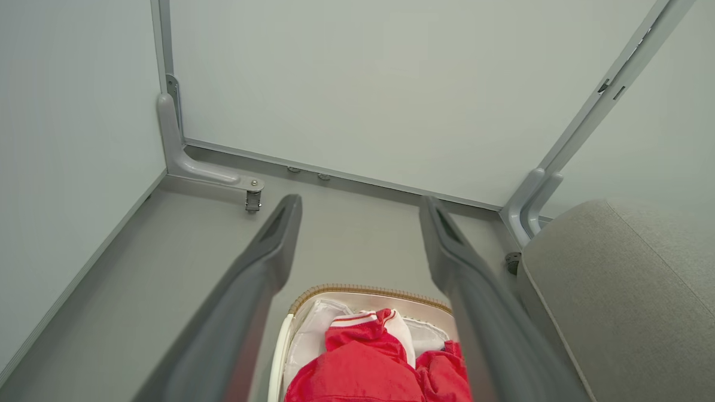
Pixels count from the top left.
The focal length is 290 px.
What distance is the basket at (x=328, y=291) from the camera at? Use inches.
It's about 18.1 in away.
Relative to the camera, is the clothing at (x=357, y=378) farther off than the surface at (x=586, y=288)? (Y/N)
N
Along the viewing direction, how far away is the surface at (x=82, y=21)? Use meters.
0.321 m from the camera.
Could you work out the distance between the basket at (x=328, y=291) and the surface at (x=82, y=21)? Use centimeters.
I'd say 48.1 cm.
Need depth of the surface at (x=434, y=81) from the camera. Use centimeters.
I'd estimate 66.1 cm.
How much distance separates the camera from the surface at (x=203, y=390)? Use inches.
Roughly 2.1 in.
